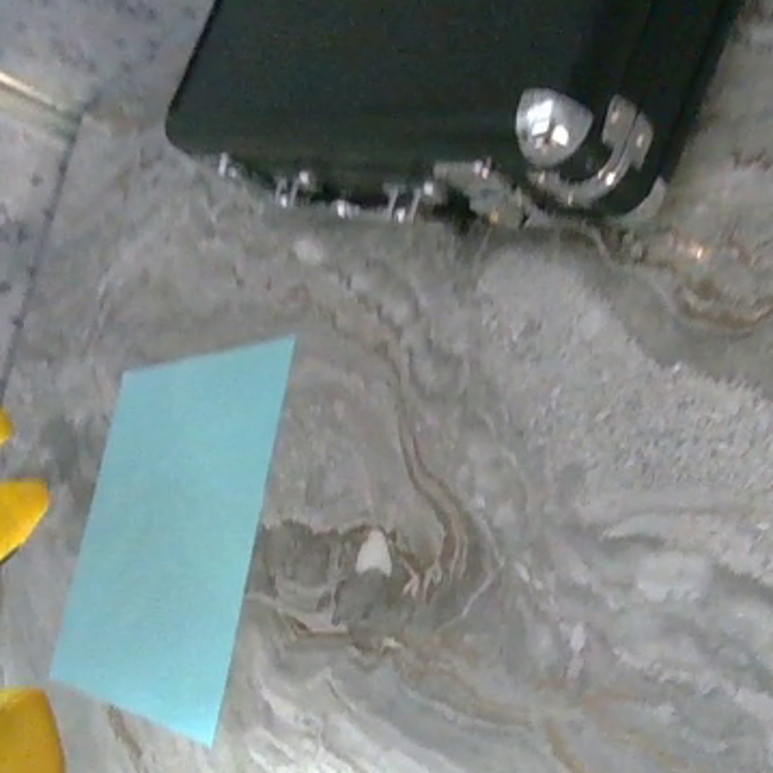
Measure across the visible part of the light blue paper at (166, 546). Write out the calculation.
Real size ~ 19.5 cm
Edge pixels: (130, 712), (209, 357)
Size in pixels = sqrt((209 - 130)**2 + (712 - 357)**2) = 364 px
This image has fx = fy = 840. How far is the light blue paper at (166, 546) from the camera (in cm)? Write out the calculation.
Depth = focal length * real size / size in pixels = 840 * 19.5 / 364 = 45.0 cm
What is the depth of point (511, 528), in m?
0.29
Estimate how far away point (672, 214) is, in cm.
28.2
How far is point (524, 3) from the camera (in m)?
0.26
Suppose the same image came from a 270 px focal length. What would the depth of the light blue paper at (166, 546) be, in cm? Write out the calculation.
Depth = focal length * real size / size in pixels = 270 * 19.5 / 364 = 14.5 cm
